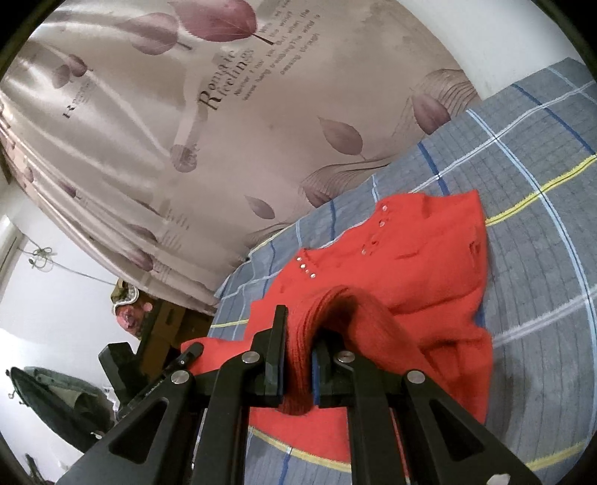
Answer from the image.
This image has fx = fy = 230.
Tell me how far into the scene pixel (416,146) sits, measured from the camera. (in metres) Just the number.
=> 0.296
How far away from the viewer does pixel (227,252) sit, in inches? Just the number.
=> 28.5
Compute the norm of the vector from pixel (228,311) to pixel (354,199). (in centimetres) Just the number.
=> 48.3
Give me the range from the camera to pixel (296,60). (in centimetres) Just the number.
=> 23.4
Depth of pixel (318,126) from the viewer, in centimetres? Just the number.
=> 32.1
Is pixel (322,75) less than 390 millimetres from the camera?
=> yes
